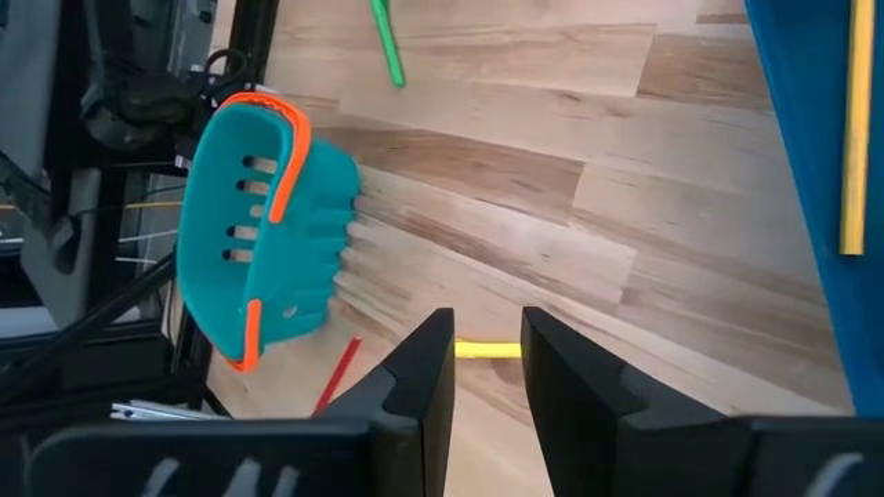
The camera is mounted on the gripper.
Prompt: gripper close to the yellow pencil at 851,184: should it move right or left to line up?
1: right
2: left
Response: 1

Prompt: On which side of the gripper's jaws does the blue bin at 803,26 appear in the photo, left or right?
1: right
2: left
Response: 1

Prompt: In this photo, which way must the yellow pencil at 851,184 travel vertically to reach the blue bin at 803,26: up or down?
1: down
2: up
Response: 2

